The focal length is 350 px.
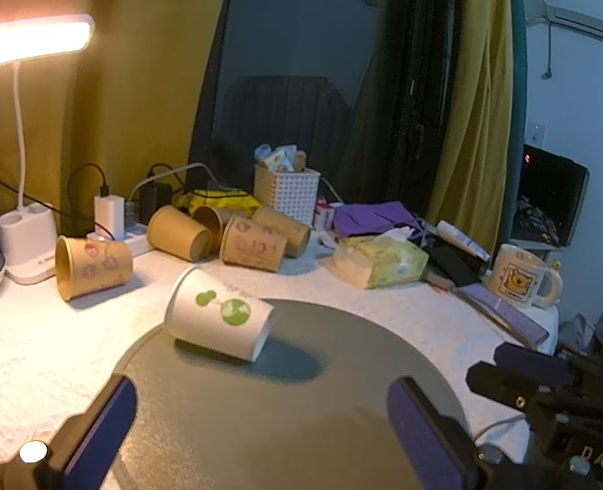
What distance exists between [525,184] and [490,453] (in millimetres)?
1985

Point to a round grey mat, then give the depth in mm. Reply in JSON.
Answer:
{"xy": [290, 450], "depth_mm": 213}

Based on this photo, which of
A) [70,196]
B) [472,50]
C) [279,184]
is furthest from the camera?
[472,50]

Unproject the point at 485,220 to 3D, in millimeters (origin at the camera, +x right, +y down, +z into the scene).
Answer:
(675, -107, 1151)

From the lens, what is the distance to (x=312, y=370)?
0.995 feet

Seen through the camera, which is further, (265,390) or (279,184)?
(279,184)

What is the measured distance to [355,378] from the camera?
0.991ft

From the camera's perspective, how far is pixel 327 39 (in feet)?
2.780

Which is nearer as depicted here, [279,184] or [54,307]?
[54,307]

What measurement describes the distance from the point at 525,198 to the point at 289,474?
6.257 ft

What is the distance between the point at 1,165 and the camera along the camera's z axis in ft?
1.069

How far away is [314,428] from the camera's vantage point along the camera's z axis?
237 millimetres

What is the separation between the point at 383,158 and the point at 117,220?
1026 millimetres

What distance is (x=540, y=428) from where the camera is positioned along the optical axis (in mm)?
116

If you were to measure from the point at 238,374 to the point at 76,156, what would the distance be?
0.403m

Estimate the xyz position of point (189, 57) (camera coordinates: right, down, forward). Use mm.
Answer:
(-165, -301, 475)

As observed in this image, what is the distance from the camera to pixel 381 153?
49.22 inches

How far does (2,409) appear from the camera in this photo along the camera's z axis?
16.7 cm
